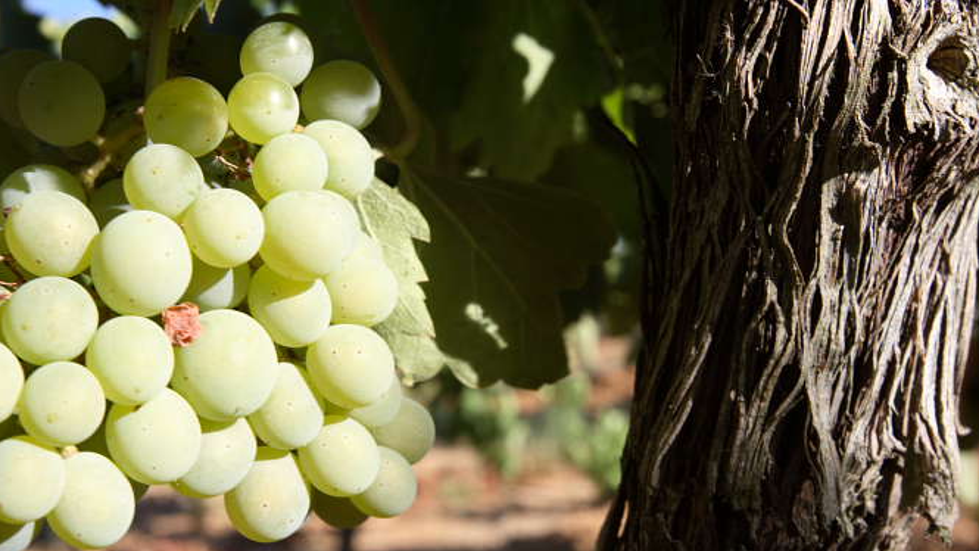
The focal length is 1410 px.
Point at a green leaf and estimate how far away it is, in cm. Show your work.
Pixel: (504, 271)
Endpoints: (495, 179), (515, 385)
Size in pixels = sqrt((515 - 495)^2 + (385 - 179)^2) = 207 px
Physical size: about 4.3 cm
Depth = focal length * physical size / size in pixels = 1410 * 4.3 / 207 = 29.3 cm
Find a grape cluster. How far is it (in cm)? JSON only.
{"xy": [171, 311], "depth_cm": 23.8}
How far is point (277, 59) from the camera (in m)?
0.253
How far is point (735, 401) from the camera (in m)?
0.230
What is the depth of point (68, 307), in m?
0.228
